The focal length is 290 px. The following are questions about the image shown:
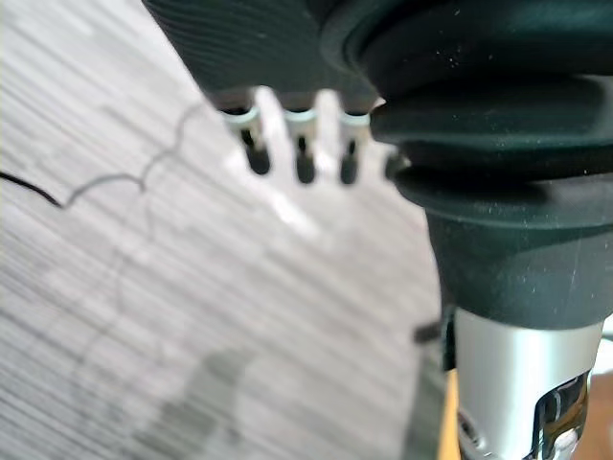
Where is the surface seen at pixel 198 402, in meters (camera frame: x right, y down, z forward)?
(-0.202, 0.286, 0.506)

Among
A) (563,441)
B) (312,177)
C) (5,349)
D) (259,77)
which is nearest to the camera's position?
(563,441)

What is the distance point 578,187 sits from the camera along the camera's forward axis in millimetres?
46

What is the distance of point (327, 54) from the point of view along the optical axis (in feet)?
0.231

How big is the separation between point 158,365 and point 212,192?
402mm

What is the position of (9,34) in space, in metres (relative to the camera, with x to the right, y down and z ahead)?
(-0.713, -0.473, 0.654)

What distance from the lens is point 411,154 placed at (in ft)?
0.215

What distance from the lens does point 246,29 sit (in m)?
0.072

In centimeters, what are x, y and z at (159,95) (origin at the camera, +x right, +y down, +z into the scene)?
(-41.7, -38.3, 78.1)

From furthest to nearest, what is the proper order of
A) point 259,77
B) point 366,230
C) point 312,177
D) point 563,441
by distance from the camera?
point 366,230, point 312,177, point 259,77, point 563,441

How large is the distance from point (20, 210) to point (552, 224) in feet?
2.412

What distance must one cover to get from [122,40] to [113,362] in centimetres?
83.5

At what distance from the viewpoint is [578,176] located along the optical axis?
4.7 cm

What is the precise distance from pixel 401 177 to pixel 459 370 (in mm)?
50

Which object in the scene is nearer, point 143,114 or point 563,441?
point 563,441

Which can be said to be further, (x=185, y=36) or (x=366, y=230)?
(x=366, y=230)

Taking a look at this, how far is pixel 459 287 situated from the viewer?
64mm

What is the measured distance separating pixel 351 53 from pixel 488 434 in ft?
0.306

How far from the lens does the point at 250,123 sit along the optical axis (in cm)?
12.9

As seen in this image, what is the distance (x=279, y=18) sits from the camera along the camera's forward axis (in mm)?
68

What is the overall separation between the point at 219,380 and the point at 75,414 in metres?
0.210

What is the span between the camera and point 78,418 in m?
0.427

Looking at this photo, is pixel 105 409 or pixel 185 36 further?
pixel 105 409
